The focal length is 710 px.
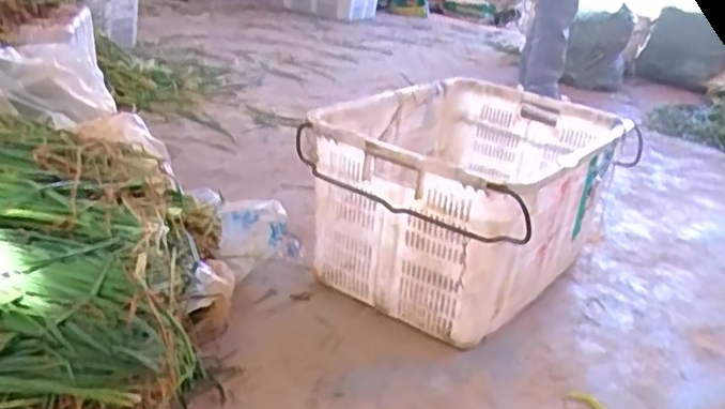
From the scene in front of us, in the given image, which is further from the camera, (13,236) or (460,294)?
(460,294)

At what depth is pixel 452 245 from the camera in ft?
4.08

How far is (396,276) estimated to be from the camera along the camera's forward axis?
4.426ft

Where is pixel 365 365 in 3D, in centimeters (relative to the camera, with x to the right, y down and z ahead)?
(0.5, 28.7, 126.2)

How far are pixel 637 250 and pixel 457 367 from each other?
843mm

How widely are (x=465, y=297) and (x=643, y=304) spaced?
0.56 m

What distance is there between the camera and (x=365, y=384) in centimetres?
120.2

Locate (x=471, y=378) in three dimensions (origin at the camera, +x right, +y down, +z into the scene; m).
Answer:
(0.190, 0.304, 1.239)

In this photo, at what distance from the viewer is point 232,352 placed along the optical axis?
1.22 meters

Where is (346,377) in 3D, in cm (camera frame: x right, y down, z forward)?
(-2.7, 29.8, 122.3)

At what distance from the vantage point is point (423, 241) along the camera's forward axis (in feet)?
4.17

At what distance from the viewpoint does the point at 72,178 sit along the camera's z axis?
3.176 ft

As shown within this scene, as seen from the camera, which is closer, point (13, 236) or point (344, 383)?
point (13, 236)

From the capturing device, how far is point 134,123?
144.0 centimetres

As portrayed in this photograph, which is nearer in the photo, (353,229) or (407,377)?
(407,377)

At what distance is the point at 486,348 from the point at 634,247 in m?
0.77

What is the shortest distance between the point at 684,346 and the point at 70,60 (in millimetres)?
1425

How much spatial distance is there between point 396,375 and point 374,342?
0.350 ft

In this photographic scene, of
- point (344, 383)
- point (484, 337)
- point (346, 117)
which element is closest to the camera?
point (344, 383)

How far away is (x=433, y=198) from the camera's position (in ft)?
4.05

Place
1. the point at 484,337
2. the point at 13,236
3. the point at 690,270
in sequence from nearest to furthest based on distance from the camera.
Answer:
the point at 13,236, the point at 484,337, the point at 690,270

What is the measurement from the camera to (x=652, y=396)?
1269 mm

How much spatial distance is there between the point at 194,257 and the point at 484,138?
1020mm
